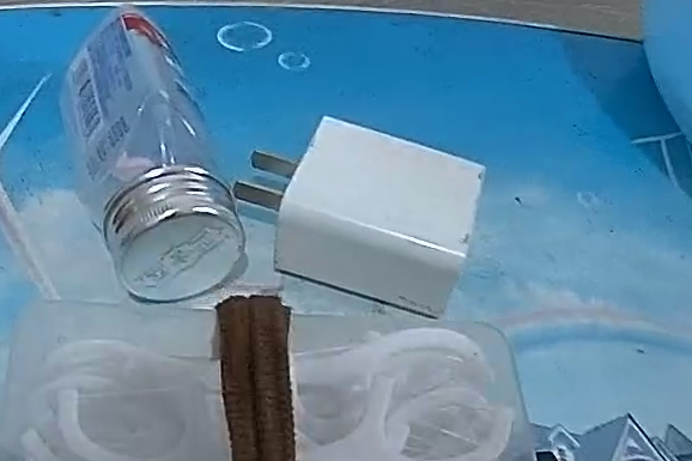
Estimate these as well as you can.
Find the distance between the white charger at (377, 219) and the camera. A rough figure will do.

Around 17cm

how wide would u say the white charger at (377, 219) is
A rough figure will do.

Around 5cm

